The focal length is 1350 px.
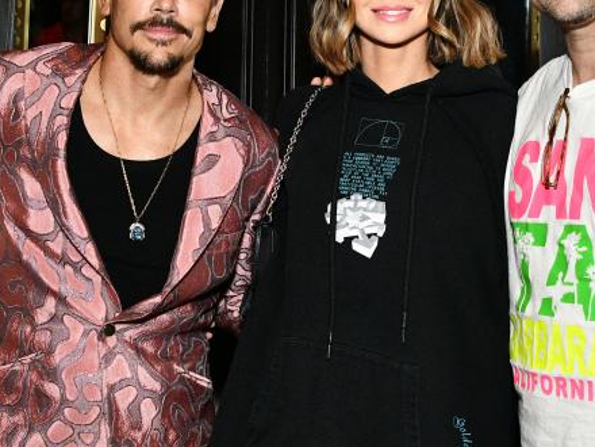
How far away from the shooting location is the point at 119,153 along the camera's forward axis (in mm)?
2463

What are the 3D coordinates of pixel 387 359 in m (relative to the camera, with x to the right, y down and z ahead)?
(0.15, 0.22, 2.22)

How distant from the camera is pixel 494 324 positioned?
7.52 ft

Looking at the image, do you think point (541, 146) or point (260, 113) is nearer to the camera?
point (541, 146)

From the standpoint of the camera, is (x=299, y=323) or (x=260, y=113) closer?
(x=299, y=323)

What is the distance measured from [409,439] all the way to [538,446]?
0.21m

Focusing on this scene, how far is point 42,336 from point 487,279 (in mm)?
770

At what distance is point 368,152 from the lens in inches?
92.8

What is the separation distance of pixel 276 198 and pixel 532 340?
56cm

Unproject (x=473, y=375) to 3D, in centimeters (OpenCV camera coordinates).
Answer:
(29, 25, 224)

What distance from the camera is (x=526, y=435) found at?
224 cm

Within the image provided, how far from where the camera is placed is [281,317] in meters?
2.32

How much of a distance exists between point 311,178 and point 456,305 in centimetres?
36

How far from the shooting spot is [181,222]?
2426 mm

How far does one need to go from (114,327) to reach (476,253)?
0.63 m

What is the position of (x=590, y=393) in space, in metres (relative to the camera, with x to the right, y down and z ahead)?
(0.45, 0.26, 2.09)

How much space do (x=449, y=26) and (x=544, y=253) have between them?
0.51 m

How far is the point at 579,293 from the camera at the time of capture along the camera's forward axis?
2105 millimetres

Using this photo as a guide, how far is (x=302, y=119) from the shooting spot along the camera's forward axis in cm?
251

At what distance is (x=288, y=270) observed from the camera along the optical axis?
7.72ft
